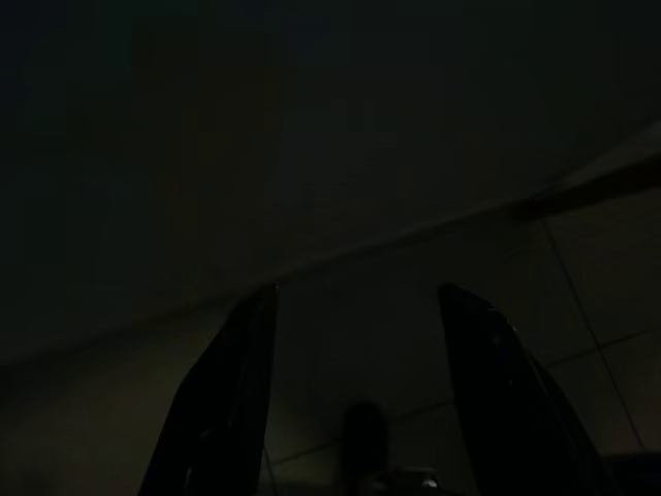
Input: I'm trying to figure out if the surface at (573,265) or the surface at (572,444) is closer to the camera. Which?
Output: The surface at (572,444).
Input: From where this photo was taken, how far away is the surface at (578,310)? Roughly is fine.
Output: 0.70 m.
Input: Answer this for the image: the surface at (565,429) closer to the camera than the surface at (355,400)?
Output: Yes.
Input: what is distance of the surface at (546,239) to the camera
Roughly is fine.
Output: 0.72 m.
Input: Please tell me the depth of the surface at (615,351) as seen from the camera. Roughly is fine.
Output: 0.68 m.
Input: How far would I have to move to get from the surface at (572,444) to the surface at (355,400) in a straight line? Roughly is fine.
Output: 0.61 m.
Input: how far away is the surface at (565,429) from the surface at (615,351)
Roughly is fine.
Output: 0.77 m.
